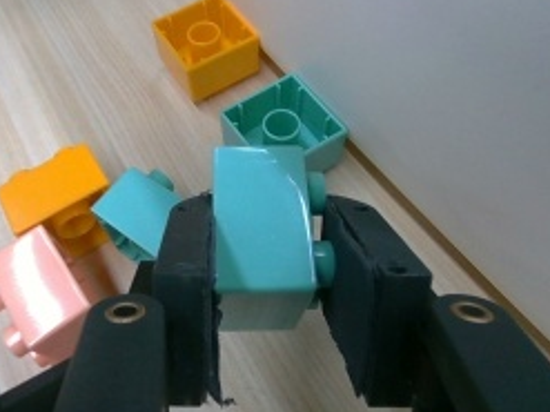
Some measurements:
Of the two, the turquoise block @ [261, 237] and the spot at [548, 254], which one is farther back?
The spot at [548, 254].
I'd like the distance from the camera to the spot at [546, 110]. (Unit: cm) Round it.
10 centimetres.
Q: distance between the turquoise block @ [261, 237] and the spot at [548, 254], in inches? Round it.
3 inches.
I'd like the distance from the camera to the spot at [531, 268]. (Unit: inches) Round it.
5 inches.
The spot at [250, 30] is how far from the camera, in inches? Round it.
7 inches.
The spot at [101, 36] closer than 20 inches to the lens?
Yes.
